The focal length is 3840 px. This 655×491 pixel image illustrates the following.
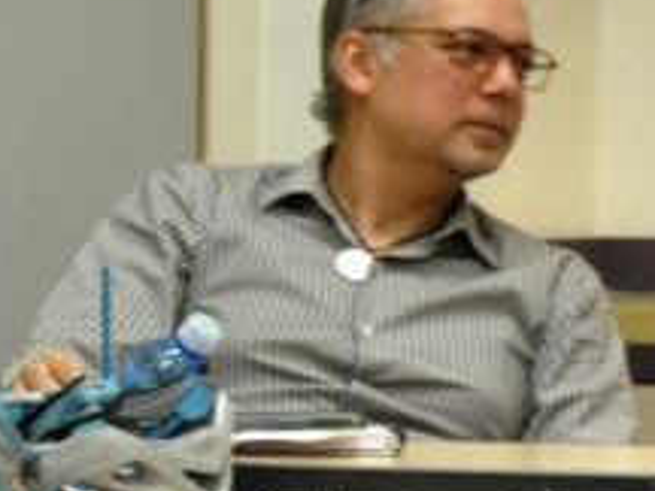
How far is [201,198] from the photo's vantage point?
424 centimetres

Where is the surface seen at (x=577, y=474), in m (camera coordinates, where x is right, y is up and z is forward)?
(0.22, -0.20, 3.35)

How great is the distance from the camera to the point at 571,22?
5.43 m

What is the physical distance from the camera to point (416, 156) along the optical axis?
4.18m

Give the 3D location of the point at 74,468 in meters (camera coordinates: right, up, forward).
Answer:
(-0.20, -0.17, 2.99)

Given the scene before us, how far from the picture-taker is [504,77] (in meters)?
4.20

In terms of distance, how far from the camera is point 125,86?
6.58 meters

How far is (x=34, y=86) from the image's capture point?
21.7 feet

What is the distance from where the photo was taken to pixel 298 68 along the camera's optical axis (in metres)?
5.07

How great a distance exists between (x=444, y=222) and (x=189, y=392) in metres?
1.15

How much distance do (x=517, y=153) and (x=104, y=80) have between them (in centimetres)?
148

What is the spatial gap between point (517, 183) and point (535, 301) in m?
1.13

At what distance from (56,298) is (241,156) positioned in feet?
3.06

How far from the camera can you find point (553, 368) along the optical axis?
413 cm

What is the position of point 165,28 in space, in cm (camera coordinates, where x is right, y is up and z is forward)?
(-28, 37, 657)

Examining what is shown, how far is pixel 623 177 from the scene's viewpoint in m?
5.56

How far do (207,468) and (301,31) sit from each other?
206 centimetres
